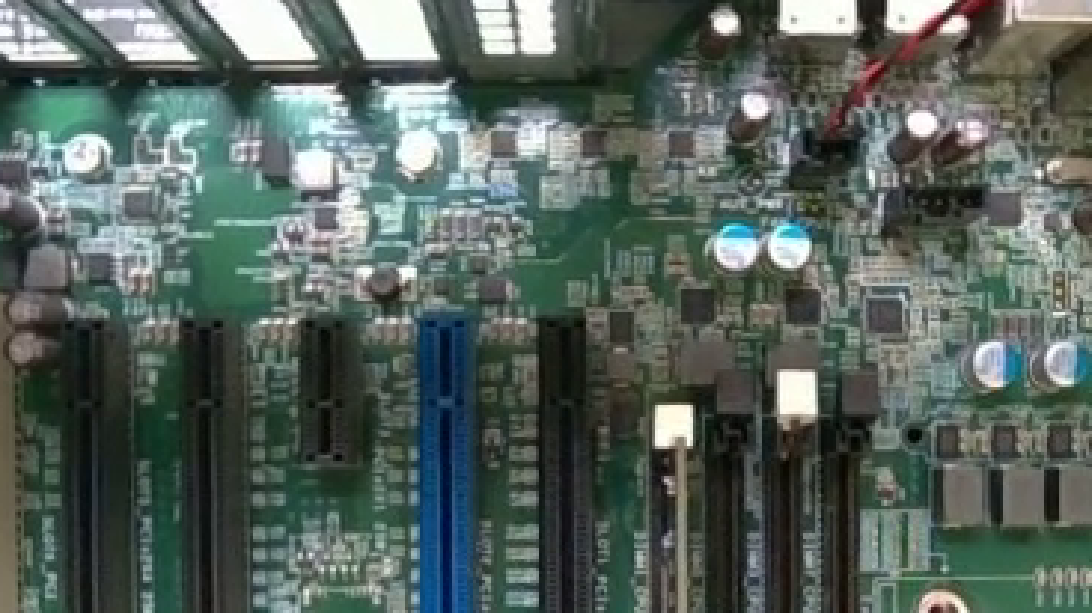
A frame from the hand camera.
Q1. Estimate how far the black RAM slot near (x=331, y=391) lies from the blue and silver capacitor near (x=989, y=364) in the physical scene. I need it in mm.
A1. 113 mm

